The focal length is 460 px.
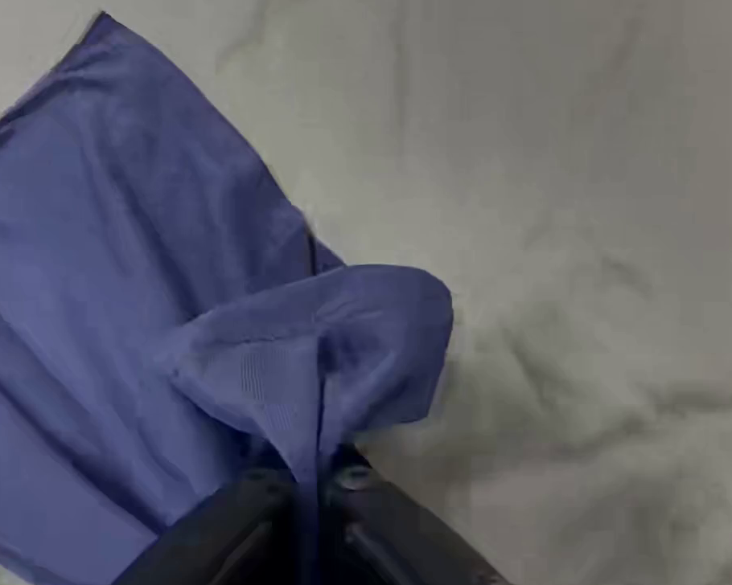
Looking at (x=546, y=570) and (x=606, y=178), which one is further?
(x=606, y=178)

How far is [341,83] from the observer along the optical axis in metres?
0.201

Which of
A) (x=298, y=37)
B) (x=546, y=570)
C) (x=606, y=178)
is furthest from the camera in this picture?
(x=298, y=37)

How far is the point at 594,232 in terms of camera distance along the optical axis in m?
0.164

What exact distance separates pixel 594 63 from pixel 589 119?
0.121ft

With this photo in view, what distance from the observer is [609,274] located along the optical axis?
0.521 ft

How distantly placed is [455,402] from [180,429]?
98mm

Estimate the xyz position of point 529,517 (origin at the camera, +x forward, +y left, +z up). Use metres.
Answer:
(0.142, -0.058, -0.079)

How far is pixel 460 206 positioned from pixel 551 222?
3.7 cm

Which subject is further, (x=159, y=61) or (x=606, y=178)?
(x=159, y=61)

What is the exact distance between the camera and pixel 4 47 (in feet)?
0.912

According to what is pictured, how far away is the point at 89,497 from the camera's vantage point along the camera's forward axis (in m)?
0.163

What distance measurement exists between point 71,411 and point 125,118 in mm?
151

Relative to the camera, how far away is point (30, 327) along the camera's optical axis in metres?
0.180

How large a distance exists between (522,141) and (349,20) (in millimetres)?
115

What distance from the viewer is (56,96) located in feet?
0.731

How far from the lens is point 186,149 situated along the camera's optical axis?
195 mm

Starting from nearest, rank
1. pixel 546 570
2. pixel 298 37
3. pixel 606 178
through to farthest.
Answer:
pixel 546 570, pixel 606 178, pixel 298 37

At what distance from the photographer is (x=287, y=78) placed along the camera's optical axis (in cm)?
20.7

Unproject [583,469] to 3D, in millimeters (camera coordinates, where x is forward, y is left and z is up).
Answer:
(143, -77, -63)

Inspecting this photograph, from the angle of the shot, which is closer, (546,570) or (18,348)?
(546,570)

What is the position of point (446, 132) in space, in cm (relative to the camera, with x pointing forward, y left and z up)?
(18.5, -3.5, 6.7)

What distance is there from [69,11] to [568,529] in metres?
0.461
